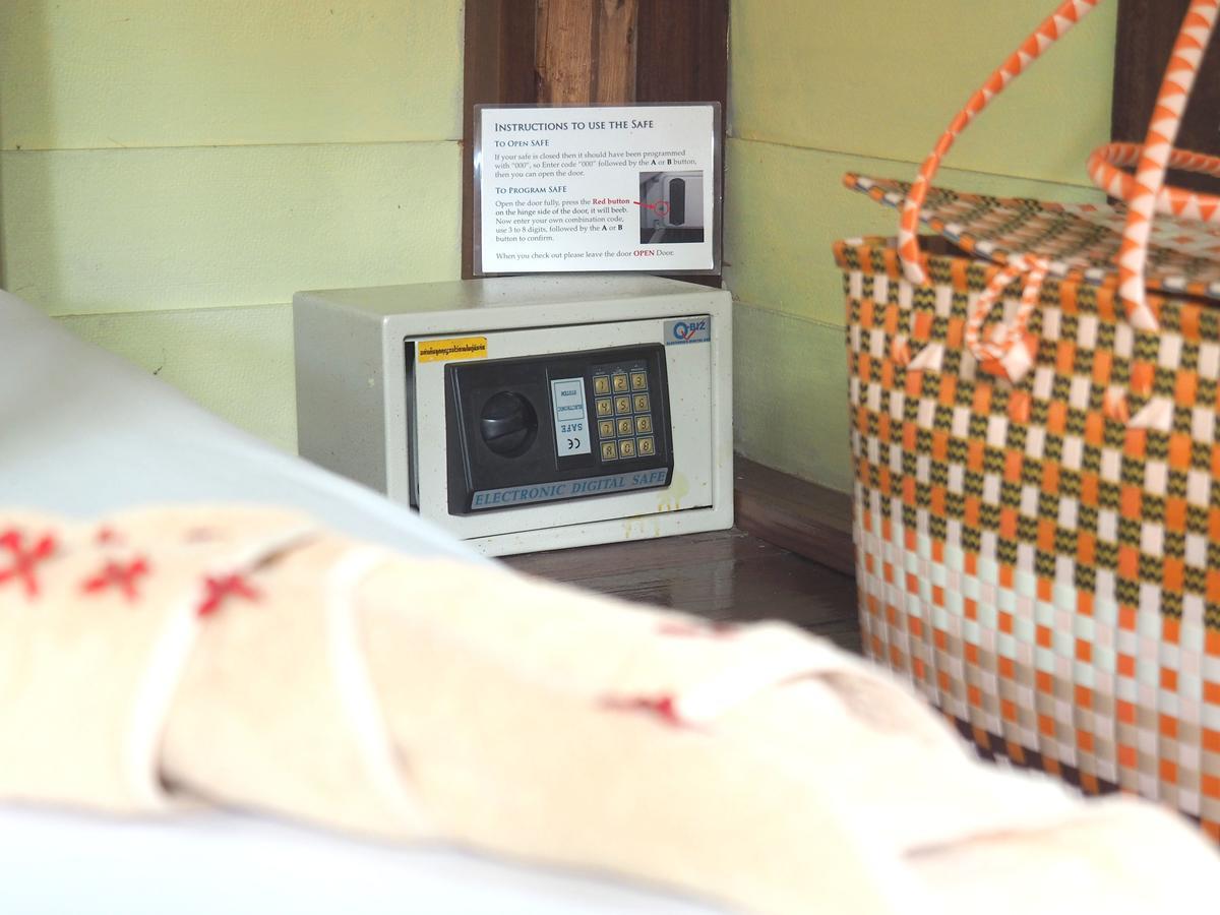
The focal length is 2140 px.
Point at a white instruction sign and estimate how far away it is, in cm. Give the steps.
Position in the image: (597, 189)
Opposite edges: (477, 191), (716, 187)
Apparent size = √((716 - 477)² + (191 - 187)²) = 239 px
True size ≈ 21.6 cm
Depth = focal length × true size / apparent size = 2140 × 21.6 / 239 = 193.4 cm
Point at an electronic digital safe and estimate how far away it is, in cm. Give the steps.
Position in the image: (524, 403)
Opposite edges: (297, 380), (728, 425)
Apparent size = √((728 - 297)² + (425 - 380)²) = 433 px
True size ≈ 36.4 cm
Depth = focal length × true size / apparent size = 2140 × 36.4 / 433 = 179.9 cm
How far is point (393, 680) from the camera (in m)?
0.91
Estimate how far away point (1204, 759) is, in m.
1.24
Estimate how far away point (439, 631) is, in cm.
92.1
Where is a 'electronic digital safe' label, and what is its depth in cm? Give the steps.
Position in the image: (568, 489)
Opposite edges: (471, 501), (669, 472)
Apparent size = √((669 - 471)² + (501 - 472)²) = 200 px
True size ≈ 16.8 cm
Depth = focal length × true size / apparent size = 2140 × 16.8 / 200 = 179.8 cm
